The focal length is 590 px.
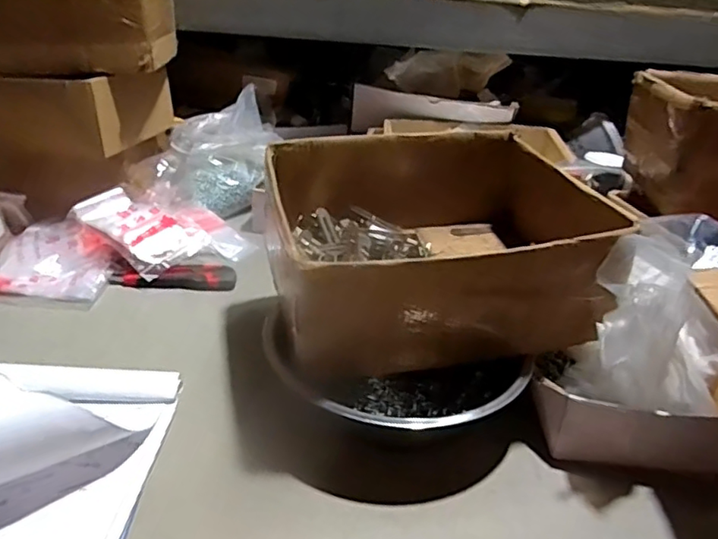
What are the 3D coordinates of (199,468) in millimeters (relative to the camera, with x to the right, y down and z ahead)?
(-131, 164, 483)

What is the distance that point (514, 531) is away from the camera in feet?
1.490

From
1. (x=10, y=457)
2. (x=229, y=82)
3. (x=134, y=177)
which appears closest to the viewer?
(x=10, y=457)

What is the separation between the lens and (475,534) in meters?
0.451

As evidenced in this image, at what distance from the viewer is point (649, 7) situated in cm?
87.0

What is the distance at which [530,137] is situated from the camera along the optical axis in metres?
0.951

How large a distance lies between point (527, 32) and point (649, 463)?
0.691 m

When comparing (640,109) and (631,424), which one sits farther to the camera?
(640,109)

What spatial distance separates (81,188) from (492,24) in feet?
2.172

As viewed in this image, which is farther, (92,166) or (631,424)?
(92,166)

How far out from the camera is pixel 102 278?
72.3cm

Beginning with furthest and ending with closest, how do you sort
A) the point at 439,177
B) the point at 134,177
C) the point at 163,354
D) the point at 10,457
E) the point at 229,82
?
1. the point at 229,82
2. the point at 134,177
3. the point at 439,177
4. the point at 163,354
5. the point at 10,457

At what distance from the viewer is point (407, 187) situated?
706 millimetres

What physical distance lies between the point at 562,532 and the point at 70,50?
736mm

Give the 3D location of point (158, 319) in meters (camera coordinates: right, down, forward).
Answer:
(-0.224, 0.056, 0.657)

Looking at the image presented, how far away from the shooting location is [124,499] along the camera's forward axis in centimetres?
45.0

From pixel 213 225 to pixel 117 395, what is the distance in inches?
13.60

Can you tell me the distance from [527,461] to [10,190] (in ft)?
2.354

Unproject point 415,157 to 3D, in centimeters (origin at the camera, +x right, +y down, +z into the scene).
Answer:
(6.6, -13.1, 68.7)

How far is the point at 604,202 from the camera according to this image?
53.5 cm

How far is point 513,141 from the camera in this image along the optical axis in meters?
0.677

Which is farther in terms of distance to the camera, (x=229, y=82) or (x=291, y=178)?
(x=229, y=82)

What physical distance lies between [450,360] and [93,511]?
310 mm
